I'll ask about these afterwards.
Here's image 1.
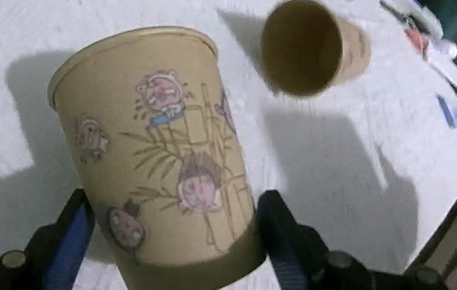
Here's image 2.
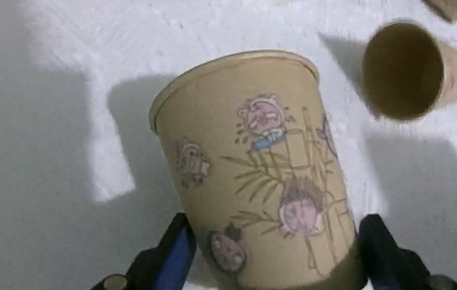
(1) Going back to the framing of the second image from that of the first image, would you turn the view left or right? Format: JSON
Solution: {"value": "left"}
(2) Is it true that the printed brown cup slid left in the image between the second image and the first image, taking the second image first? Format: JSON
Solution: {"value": "yes"}
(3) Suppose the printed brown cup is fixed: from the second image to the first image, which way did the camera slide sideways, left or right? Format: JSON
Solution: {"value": "right"}
